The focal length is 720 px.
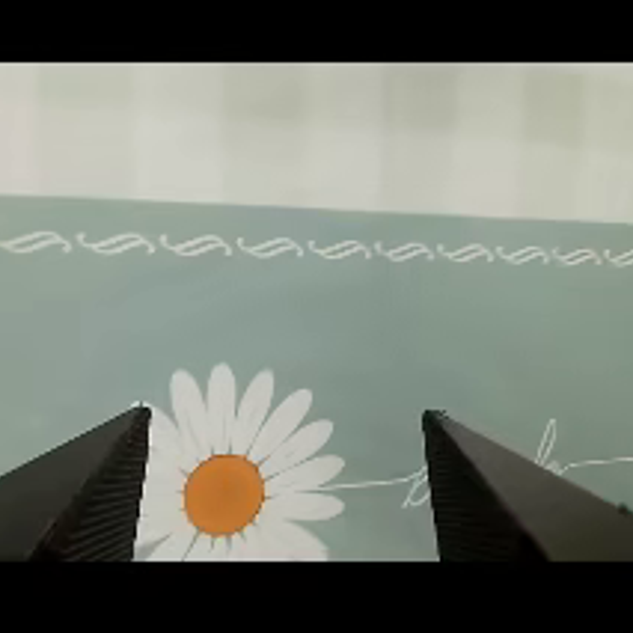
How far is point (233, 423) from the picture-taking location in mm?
327

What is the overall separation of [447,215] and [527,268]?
55 mm

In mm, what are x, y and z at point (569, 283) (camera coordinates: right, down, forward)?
(136, -18, 390)

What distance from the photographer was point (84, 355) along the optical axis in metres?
0.30

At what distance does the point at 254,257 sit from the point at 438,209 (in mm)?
99

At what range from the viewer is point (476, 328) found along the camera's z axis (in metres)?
0.37

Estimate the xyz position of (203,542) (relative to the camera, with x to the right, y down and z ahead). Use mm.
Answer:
(-52, 103, 324)

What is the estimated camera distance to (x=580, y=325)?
15.53 inches

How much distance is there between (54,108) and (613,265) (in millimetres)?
299

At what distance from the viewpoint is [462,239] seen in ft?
1.20

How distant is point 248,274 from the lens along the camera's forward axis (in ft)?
1.07

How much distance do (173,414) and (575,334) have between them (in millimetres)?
221

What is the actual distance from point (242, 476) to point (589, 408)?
20.0 centimetres

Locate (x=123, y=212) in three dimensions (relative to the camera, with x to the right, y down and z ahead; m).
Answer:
(-0.083, -0.045, 0.306)

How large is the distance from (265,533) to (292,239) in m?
0.14

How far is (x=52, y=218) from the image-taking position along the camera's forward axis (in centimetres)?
29.6

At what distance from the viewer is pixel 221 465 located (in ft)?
1.07

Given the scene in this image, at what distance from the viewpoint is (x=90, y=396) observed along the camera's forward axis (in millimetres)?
305
